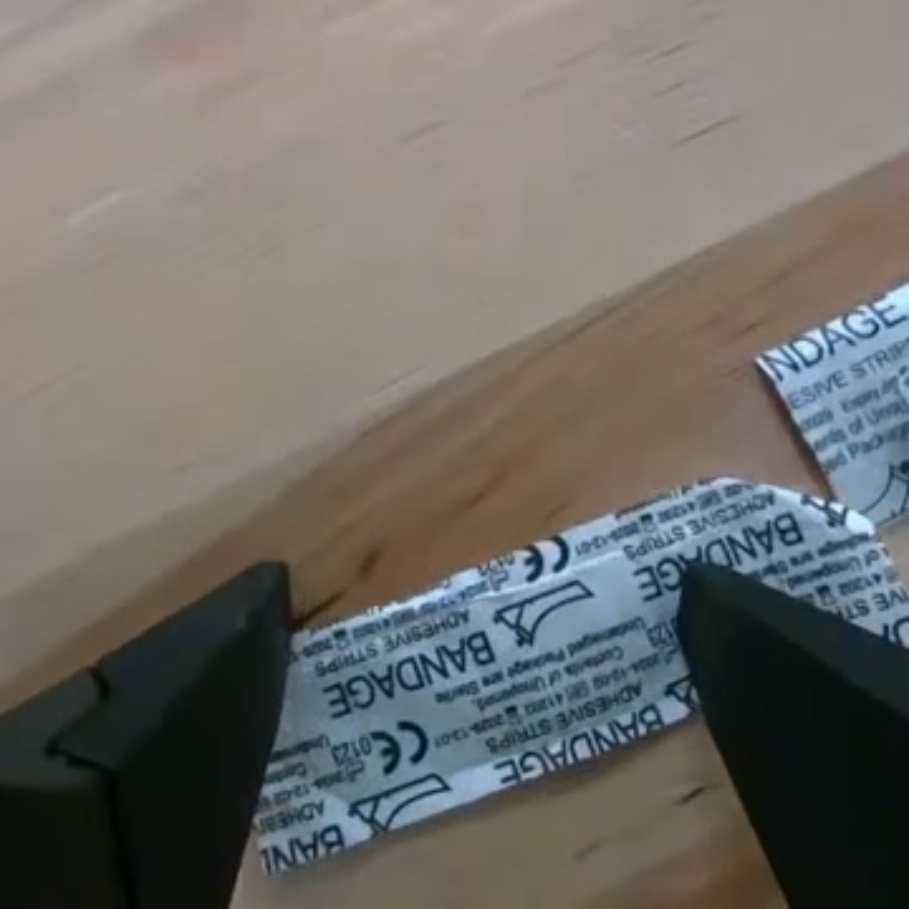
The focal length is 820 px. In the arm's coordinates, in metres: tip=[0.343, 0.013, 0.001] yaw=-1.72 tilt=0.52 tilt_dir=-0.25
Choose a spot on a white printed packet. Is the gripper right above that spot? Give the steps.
White printed packet: at (501, 677)
Where the gripper would land: (485, 603)
Error right in the picture ~ 0.001 m
Error up in the picture ~ -0.010 m
Picture right, in the arm's axes = (cos(yaw), sin(yaw)) = (cos(-1.72), sin(-1.72)) = (-0.149, -0.989)
Picture up, in the arm's axes = (-sin(yaw), cos(yaw)) = (0.989, -0.149)
Move = error right * picture right + error up * picture up = 0.001 * (-0.149, -0.989) + (-0.010) * (0.989, -0.149) = (-0.010, 0.001) m
Goal = tip + move = (0.343, 0.013) + (-0.010, 0.001) = (0.333, 0.014) m
Length of the move = sqrt((-0.010)**2 + 0.001**2) = 0.010 m
Lined up (within 0.02 m)? 0.010 < 0.02, so yes
